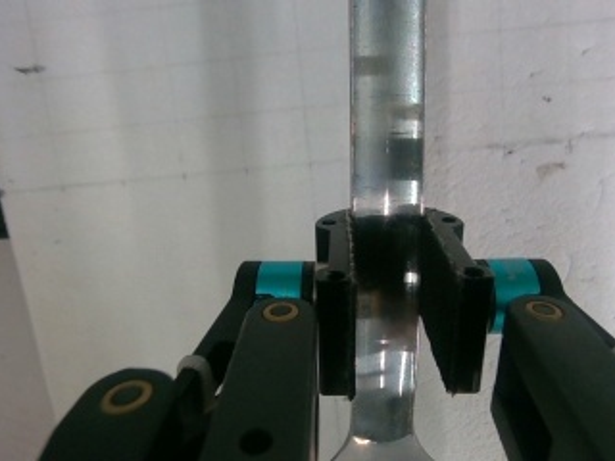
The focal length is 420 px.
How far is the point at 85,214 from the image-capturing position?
0.167 m

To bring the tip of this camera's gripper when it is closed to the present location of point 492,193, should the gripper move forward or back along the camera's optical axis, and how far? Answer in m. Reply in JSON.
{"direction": "forward", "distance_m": 0.037}

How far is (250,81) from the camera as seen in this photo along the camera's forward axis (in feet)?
0.496

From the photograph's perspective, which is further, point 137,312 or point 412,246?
point 137,312

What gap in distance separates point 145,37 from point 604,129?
167 millimetres

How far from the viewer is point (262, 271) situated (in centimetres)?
8.6

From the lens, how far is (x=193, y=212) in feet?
0.531

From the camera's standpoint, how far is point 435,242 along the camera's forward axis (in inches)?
3.47

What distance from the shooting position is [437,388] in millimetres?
164

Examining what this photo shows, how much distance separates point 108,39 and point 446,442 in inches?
7.95

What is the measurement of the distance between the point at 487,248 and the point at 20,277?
0.601 feet

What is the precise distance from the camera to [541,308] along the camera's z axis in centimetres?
6.8

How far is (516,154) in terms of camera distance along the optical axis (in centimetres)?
14.5

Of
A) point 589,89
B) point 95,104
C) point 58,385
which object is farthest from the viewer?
point 58,385

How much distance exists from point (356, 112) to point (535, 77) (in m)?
0.084

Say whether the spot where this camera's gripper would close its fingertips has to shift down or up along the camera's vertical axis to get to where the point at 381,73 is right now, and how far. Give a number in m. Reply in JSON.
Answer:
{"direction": "up", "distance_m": 0.042}

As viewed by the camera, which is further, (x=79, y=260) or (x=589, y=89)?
(x=79, y=260)

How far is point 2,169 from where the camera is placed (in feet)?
0.549

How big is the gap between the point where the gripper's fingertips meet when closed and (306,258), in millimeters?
52

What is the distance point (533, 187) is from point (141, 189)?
14.6 centimetres

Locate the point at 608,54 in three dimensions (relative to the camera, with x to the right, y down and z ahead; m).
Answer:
(0.104, -0.061, 0.136)

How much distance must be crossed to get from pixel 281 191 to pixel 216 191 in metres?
0.025

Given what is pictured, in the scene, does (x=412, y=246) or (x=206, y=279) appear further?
(x=206, y=279)

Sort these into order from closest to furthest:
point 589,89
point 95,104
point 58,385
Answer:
point 589,89, point 95,104, point 58,385

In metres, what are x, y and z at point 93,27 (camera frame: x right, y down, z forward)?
(-0.076, -0.072, 0.154)

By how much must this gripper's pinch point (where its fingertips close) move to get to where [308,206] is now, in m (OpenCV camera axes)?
(-0.017, -0.015, 0.045)

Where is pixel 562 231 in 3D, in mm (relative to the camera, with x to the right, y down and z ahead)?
(95, 0, 148)
